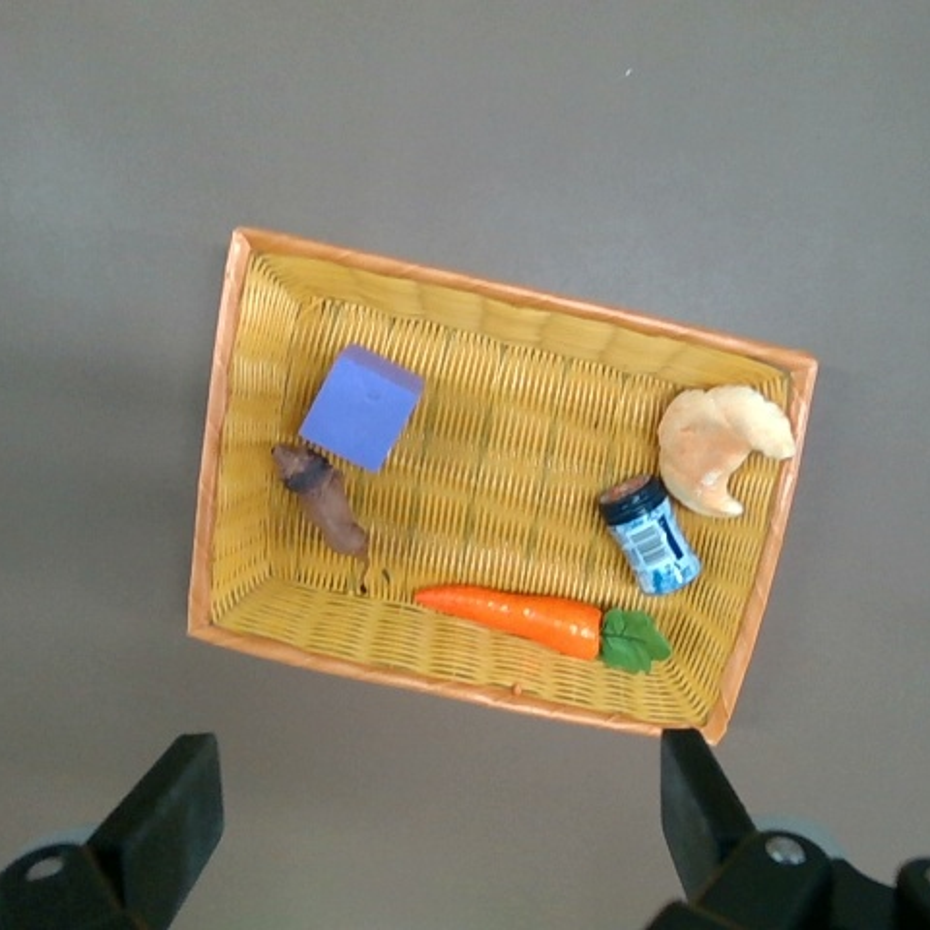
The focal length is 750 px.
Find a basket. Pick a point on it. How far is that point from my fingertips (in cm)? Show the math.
Where the fingertips would meet: pixel (443, 741), depth ≈ 16.4 cm
Basket: pixel (551, 388), depth ≈ 55.2 cm
Ahead = object depth - fingertip depth = 55.2 - 16.4 = 38.8 cm
Right of the fingertips ≈ 5.4 cm
Down from the fingertips ≈ -11.8 cm
Distance = √(ahead² + right² + down²) = √(38.8² + 5.4² + (-11.8)²) = 40.9 cm
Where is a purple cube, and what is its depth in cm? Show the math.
Pixel: (365, 402)
Edge pixels: (338, 454), (386, 361)
Size in pixels = √((386 - 338)² + (454 - 361)²) = 105 px
True size ≈ 7.1 cm
Depth = focal length · true size / size in pixels = 750 · 7.1 / 105 = 50.7 cm
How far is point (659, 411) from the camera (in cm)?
55.1
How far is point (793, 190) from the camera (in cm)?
53.1
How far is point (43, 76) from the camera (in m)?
0.519
